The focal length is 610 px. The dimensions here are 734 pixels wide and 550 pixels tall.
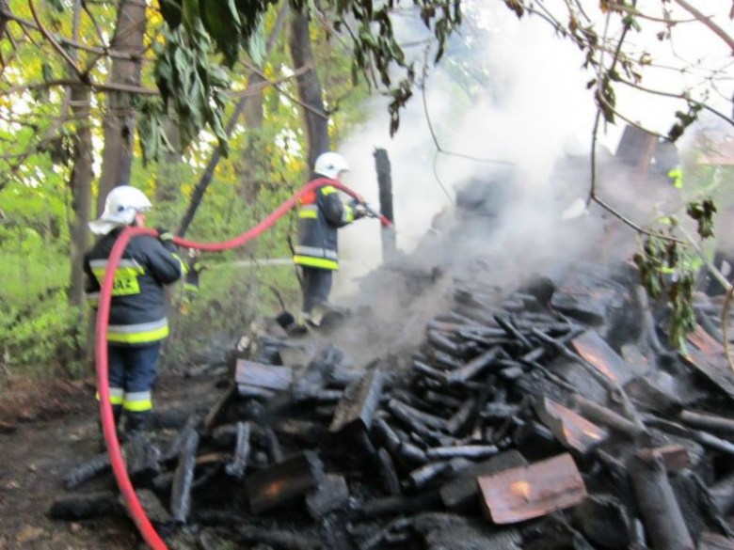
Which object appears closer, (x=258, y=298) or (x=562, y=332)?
(x=562, y=332)

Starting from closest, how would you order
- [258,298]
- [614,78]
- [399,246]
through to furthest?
[614,78], [258,298], [399,246]

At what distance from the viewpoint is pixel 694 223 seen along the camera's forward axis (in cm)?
827

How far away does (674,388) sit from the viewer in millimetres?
4914

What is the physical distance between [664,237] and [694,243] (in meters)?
0.12

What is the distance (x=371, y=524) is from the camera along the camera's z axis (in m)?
3.61

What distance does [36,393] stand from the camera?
19.9ft

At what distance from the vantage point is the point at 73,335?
6.63 metres

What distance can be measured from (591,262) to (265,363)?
12.5 feet

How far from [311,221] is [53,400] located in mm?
3136

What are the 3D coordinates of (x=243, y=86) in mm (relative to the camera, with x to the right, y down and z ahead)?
(-2133, -3260, 10547)

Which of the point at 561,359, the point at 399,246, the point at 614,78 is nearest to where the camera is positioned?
the point at 614,78

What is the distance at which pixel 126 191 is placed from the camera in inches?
189

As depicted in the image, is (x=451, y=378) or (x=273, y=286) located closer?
(x=451, y=378)

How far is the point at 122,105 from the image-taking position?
3945mm

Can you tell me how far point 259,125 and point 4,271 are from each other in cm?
504

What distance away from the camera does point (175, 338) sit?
746 centimetres

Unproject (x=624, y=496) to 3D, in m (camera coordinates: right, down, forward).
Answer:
(1.46, 1.26, 3.46)

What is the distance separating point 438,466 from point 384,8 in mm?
2521

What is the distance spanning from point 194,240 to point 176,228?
70cm

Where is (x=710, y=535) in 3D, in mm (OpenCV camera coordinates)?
(1835, 1391, 3266)

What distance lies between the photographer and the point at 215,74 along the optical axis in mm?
2107

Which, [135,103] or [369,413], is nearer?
[135,103]
